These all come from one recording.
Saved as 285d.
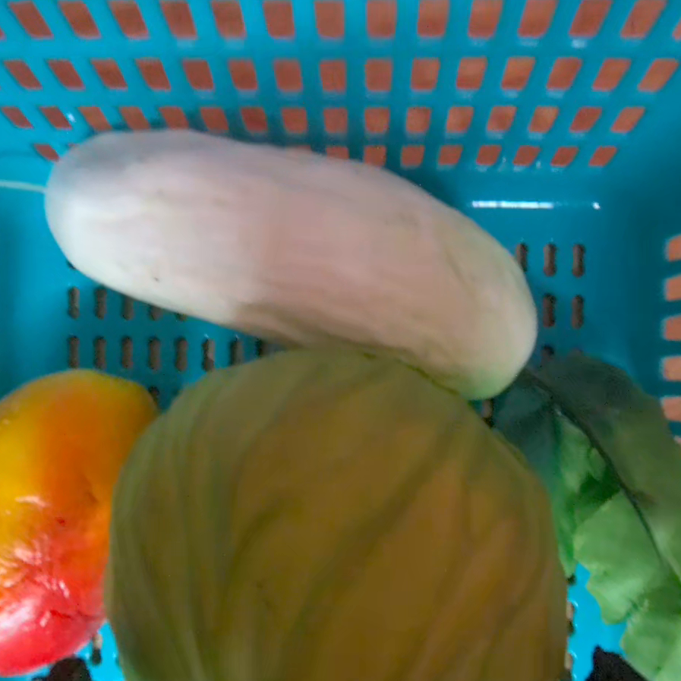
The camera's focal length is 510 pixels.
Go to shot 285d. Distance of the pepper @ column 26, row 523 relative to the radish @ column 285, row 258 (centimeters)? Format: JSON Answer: {"estimate_cm": 8.7}
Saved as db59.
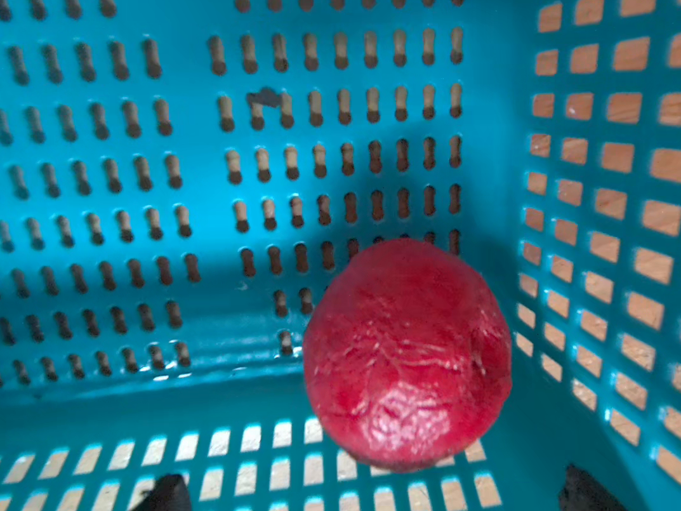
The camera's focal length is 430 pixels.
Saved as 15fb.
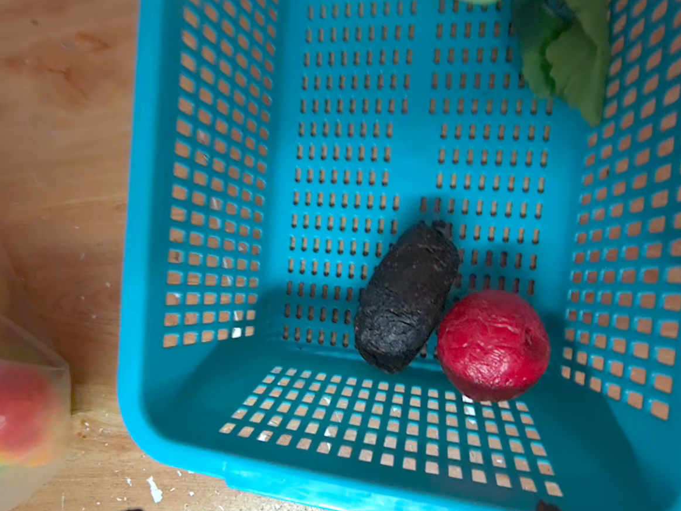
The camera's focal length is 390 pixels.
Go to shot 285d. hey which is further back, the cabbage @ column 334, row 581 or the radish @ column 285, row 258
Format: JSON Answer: {"estimate": "radish"}
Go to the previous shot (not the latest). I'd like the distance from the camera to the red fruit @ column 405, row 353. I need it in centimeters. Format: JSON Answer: {"estimate_cm": 10.4}
